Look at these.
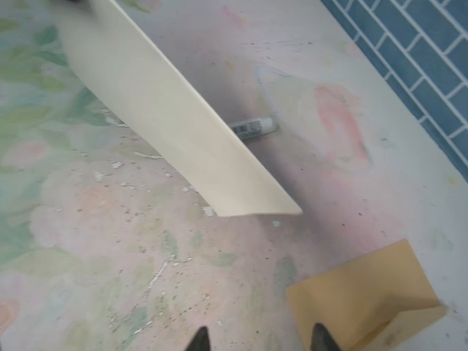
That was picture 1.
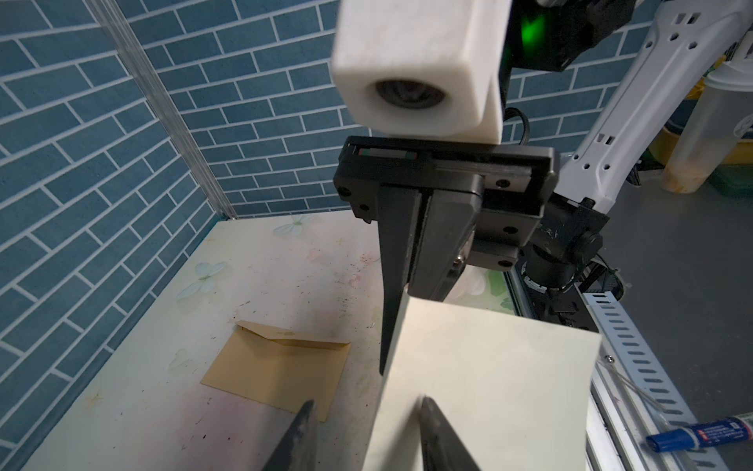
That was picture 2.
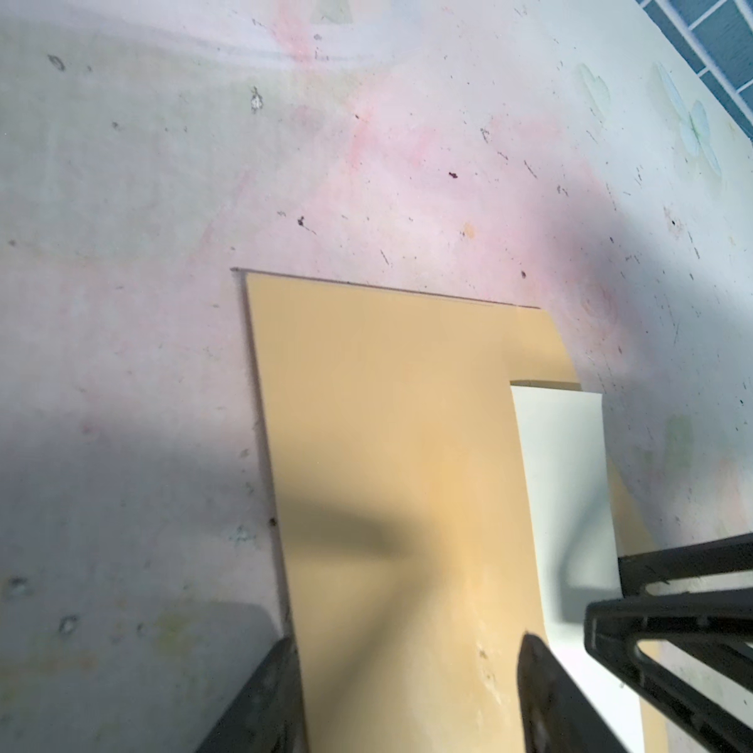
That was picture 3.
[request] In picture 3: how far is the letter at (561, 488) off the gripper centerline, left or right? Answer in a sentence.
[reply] For the fingers to line up with the letter at (561, 488), the hand should shift 2.4 inches right.
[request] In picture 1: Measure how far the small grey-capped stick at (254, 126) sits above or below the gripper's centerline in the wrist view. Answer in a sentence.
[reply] In the tool frame, the up-or-down offset from the tool line to the small grey-capped stick at (254, 126) is 0.9 inches up.
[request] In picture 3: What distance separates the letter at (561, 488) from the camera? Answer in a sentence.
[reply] Relative to the camera, the letter at (561, 488) sits at a depth of 6.3 inches.
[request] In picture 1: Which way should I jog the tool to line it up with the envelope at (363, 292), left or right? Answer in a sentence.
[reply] The side of the gripper that the envelope at (363, 292) is on is the right.
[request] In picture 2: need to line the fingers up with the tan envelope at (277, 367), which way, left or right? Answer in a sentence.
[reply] To grasp the tan envelope at (277, 367), the jaws have to slide left.
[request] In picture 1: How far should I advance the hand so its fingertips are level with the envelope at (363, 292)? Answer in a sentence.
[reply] Measured along the approach axis, the fingertips are short of the envelope at (363, 292) by 6.9 inches.
